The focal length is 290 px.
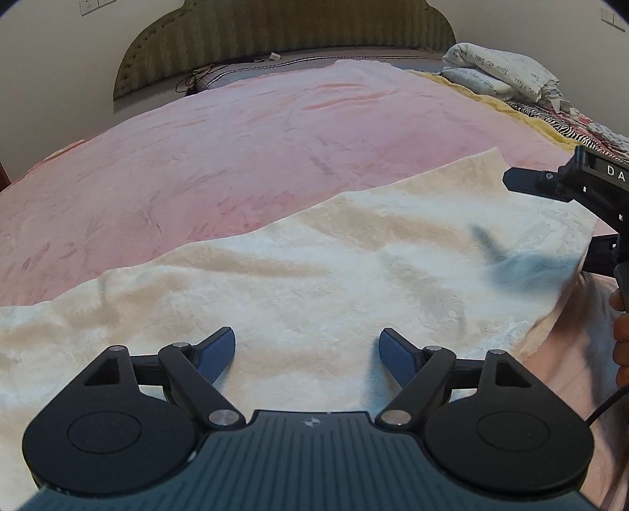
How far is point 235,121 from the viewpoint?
399mm

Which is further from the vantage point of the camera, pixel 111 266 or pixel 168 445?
pixel 111 266

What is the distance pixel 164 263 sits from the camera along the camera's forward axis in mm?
201

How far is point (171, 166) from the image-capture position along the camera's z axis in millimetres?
320

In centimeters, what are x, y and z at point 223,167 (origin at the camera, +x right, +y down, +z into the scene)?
(-9.8, -10.8, 30.5)

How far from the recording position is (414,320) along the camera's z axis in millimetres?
170

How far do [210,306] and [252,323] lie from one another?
0.031m

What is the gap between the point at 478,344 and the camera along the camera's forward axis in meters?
0.148

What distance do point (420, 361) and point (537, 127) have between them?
2.073ft

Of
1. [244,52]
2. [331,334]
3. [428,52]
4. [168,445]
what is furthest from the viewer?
[428,52]

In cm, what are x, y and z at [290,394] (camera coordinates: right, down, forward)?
(-1.1, 7.0, 14.6)

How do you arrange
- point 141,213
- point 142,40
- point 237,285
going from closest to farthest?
point 237,285, point 141,213, point 142,40

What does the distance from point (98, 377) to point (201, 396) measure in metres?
0.038

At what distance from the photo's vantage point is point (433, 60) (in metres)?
1.071

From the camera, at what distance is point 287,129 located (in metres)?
0.359

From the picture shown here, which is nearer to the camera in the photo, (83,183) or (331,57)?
(83,183)

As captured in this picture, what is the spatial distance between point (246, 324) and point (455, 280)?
0.468 ft

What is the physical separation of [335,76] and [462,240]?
20.72 inches

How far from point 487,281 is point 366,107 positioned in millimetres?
350

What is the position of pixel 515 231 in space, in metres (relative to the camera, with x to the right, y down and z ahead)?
(0.178, -0.028, 0.209)

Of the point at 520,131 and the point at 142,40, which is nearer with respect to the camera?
the point at 520,131

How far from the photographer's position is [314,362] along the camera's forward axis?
15.8 centimetres

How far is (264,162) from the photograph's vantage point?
304 mm
